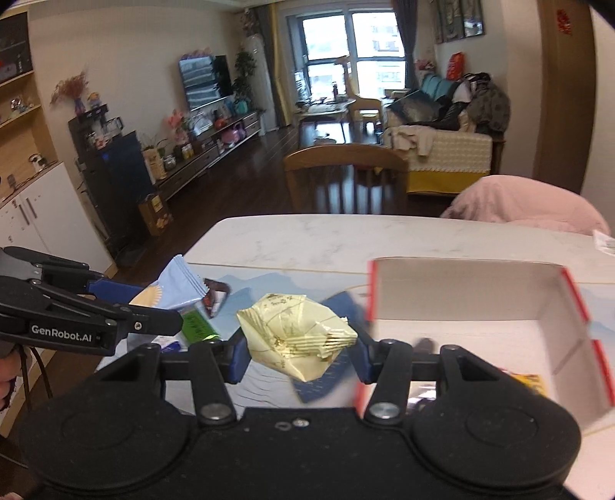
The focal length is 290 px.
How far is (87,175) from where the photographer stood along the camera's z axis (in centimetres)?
175.0

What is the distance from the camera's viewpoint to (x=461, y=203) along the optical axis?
0.726 metres

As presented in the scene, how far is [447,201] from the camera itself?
1.896 meters

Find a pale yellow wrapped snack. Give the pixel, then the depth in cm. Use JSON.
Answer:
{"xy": [298, 331], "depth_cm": 11.9}

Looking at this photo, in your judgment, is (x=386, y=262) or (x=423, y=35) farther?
(x=423, y=35)

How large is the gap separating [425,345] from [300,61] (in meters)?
5.041

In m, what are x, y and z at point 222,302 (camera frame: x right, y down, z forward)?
(-0.134, 0.068, 0.465)

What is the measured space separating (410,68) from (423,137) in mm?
3186

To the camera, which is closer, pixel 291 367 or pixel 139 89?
pixel 291 367

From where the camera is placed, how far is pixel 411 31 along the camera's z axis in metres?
3.080

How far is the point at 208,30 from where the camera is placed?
2899 millimetres

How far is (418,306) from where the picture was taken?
0.358 metres

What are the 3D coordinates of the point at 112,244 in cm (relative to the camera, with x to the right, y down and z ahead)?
(-155.9, -14.1, 197.8)

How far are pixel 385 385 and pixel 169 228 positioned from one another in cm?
253.5

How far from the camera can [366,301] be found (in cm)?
42.3

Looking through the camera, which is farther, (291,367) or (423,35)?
(423,35)

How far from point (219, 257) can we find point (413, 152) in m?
1.603

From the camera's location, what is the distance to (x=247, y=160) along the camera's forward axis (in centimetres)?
342.1
